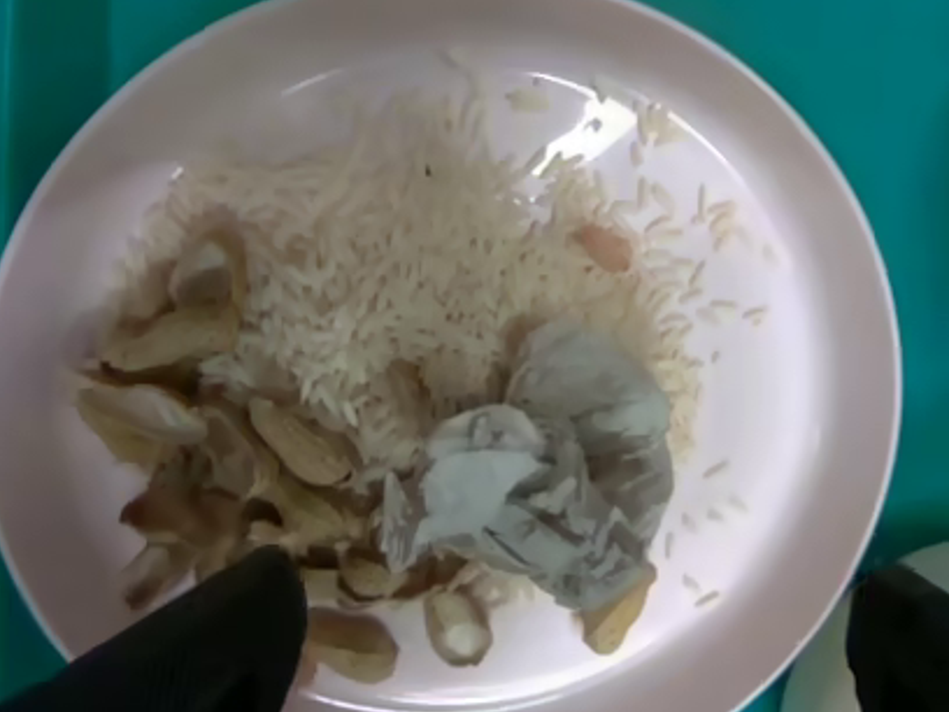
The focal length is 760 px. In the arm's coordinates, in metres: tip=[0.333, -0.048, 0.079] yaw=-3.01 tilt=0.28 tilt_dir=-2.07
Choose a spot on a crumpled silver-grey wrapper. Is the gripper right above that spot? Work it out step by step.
Crumpled silver-grey wrapper: at (540, 478)
Spot straight below the gripper: (550, 511)
Gap right in the picture ≈ -0.001 m
Gap up in the picture ≈ 0.006 m
Picture right, in the arm's axes = (cos(yaw), sin(yaw)) = (cos(-3.01), sin(-3.01)) = (-0.991, -0.131)
Picture up, in the arm's axes = (-sin(yaw), cos(yaw)) = (0.131, -0.991)
Move = gap right × picture right + gap up × picture up = -0.001 × (-0.991, -0.131) + 0.006 × (0.131, -0.991) = (0.002, -0.006) m
Target = tip + move = (0.333, -0.048) + (0.002, -0.006) = (0.335, -0.054) m
Distance to move = √(0.002² + (-0.006)²) = 0.006 m
Lined up (within 0.02 m)? 0.006 < 0.02, so yes
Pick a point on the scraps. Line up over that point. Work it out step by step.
Scraps: at (215, 447)
Spot straight below the gripper: (550, 511)
Gap right in the picture ≈ -0.061 m
Gap up in the picture ≈ -0.006 m (measured in the arm's xy plane; from this camera angle, the point appears above the landing spot)
Picture right, in the arm's axes = (cos(yaw), sin(yaw)) = (cos(-3.01), sin(-3.01)) = (-0.991, -0.131)
Picture up, in the arm's axes = (-sin(yaw), cos(yaw)) = (0.131, -0.991)
Move = gap right × picture right + gap up × picture up = -0.061 × (-0.991, -0.131) + (-0.006) × (0.131, -0.991) = (0.060, 0.014) m
Target = tip + move = (0.333, -0.048) + (0.060, 0.014) = (0.393, -0.034) m
Distance to move = √(0.060² + 0.014²) = 0.062 m
Already lined up (within 0.02 m)? 0.062 ≥ 0.02, so no
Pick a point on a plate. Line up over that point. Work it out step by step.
Plate: at (766, 178)
Spot straight below the gripper: (550, 511)
Gap right in the picture ≈ 0.053 m
Gap up in the picture ≈ 0.047 m
Picture right, in the arm's axes = (cos(yaw), sin(yaw)) = (cos(-3.01), sin(-3.01)) = (-0.991, -0.131)
Picture up, in the arm's axes = (-sin(yaw), cos(yaw)) = (0.131, -0.991)
Move = gap right × picture right + gap up × picture up = 0.053 × (-0.991, -0.131) + 0.047 × (0.131, -0.991) = (-0.046, -0.054) m
Target = tip + move = (0.333, -0.048) + (-0.046, -0.054) = (0.287, -0.102) m
Distance to move = √((-0.046)² + (-0.054)²) = 0.071 m
Already lined up (within 0.02 m)? 0.071 ≥ 0.02, so no
